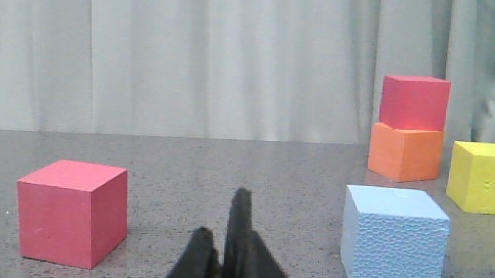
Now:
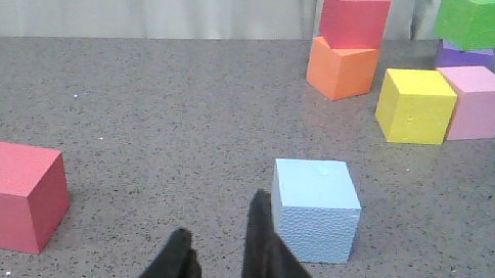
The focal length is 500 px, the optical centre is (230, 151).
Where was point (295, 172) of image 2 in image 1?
[370, 194]
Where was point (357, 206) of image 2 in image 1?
[445, 218]
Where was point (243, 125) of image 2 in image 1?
[306, 193]
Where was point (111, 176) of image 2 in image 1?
[170, 219]
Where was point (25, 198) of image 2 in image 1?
[88, 194]
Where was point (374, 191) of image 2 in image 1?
[458, 246]
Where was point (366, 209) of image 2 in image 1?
[451, 258]
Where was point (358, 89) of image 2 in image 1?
[424, 173]
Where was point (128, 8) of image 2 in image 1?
[193, 109]
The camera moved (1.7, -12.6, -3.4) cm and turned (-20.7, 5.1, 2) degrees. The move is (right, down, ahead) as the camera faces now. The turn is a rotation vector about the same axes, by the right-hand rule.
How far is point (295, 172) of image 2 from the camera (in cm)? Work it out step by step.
Match in image 1: (370, 194)
Lens distortion: small
Corrected for the turn = (370, 194) rotated by (20.7, -5.1, -2) degrees = (325, 6)
Parallax in y = 6 - 172 = -166 px
Pixels from centre = 6 - 151 = -145 px
Depth = (focal length * move down - pixels from centre * move ahead) / parallax = (500 * (-12.6) - (-145) * (-3.4)) / (-166) = (-6300 - 493) / (-166) = -6793 / (-166) = 40.9 cm
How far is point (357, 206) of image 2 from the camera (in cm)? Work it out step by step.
Match in image 1: (445, 218)
Lens distortion: small
Corrected for the turn = (445, 218) rotated by (20.7, -5.1, -2) degrees = (396, 29)
Parallax in y = 29 - 206 = -177 px
Pixels from centre = 29 - 151 = -122 px
Depth = (focal length * move down - pixels from centre * move ahead) / parallax = (500 * (-12.6) - (-122) * (-3.4)) / (-177) = (-6300 - 414.8) / (-177) = -6714.8 / (-177) = 37.9 cm
